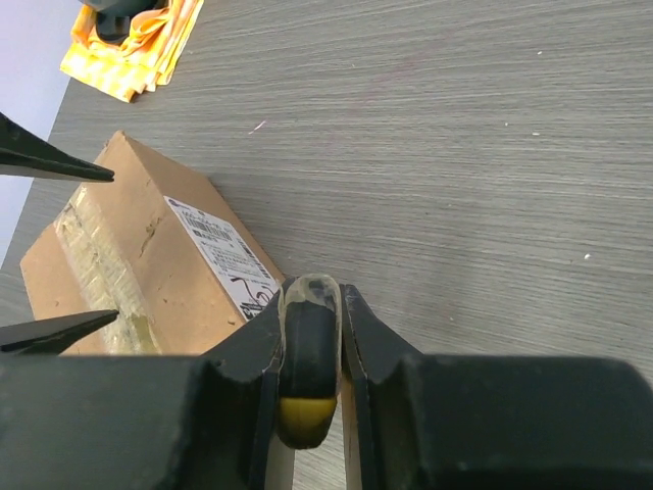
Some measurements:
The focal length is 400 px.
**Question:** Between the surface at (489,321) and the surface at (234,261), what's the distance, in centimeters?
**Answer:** 18.0 centimeters

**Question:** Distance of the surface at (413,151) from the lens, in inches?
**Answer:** I'd say 12.5 inches.

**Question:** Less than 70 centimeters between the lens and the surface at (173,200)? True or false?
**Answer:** true

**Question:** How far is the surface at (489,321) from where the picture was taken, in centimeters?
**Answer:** I'd say 26.3 centimeters.

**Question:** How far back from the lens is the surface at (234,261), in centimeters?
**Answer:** 28.8 centimeters.

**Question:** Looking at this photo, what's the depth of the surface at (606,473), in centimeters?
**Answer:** Looks like 2.9 centimeters.

